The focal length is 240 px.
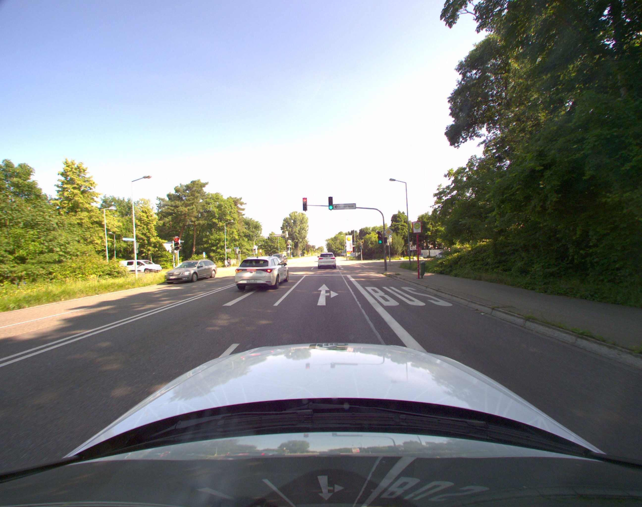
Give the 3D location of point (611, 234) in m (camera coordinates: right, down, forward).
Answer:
(7.77, -0.49, 6.53)

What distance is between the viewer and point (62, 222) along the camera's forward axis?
17.1 m

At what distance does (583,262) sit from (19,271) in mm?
26709

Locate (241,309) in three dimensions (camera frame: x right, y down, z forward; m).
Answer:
(-2.32, 1.58, 6.68)

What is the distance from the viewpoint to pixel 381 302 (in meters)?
7.52

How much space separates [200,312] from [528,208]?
10.9m

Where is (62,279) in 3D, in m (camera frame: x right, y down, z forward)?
(-16.97, 1.74, 15.47)

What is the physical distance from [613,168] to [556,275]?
4.18 metres

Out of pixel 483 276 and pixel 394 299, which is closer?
pixel 394 299

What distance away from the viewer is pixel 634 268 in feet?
20.7

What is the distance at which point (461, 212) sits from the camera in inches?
914

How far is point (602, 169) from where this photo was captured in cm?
585

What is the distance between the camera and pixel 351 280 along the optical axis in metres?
13.7

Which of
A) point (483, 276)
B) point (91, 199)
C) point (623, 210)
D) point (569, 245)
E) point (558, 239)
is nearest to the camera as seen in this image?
point (623, 210)

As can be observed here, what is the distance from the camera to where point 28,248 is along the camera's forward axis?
13.6m

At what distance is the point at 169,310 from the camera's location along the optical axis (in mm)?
6624

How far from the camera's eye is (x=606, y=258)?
680 cm

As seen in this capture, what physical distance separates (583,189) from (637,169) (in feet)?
6.13

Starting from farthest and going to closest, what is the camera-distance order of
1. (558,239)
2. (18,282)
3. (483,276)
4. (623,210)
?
1. (18,282)
2. (483,276)
3. (558,239)
4. (623,210)

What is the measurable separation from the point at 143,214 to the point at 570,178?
159ft

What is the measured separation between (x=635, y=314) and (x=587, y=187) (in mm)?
4780

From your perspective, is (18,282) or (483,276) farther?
(18,282)

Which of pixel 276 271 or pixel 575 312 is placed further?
pixel 276 271
